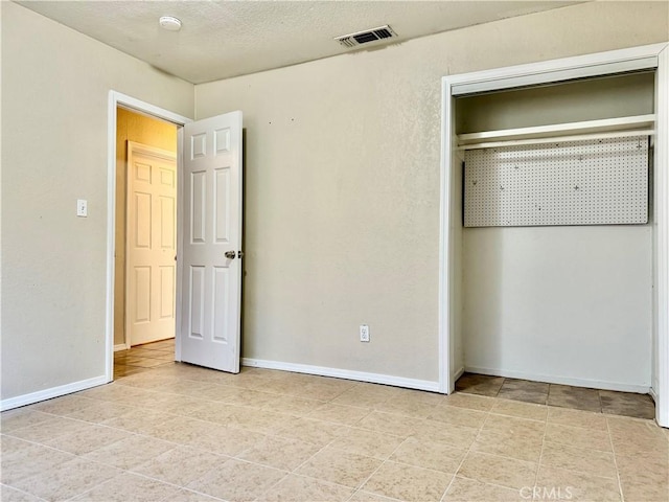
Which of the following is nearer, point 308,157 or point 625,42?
point 625,42

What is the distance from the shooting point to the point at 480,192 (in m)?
3.66

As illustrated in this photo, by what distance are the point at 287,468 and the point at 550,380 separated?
7.65 ft

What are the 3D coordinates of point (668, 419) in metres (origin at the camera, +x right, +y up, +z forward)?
(1.77, -0.90, 2.41)

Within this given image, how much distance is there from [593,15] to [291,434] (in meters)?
2.96

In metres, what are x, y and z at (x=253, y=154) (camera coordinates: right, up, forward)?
(-0.68, 0.81, 3.80)

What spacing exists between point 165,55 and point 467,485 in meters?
3.44

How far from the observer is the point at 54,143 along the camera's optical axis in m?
2.93

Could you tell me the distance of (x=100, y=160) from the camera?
3.22 metres

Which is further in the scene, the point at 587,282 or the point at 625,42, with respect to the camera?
the point at 587,282

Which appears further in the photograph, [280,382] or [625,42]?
[280,382]

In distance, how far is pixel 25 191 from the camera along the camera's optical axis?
2771 millimetres

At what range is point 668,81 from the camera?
243 cm

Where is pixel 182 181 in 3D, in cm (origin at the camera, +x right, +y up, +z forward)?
(-132, 60, 394)

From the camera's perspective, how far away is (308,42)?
10.6 feet

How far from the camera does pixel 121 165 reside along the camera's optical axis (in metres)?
4.47

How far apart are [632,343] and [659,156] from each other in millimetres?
1395

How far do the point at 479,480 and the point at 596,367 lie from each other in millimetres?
1931

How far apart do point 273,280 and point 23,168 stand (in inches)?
72.5

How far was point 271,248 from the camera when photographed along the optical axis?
3717 millimetres

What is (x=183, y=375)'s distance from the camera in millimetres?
3484
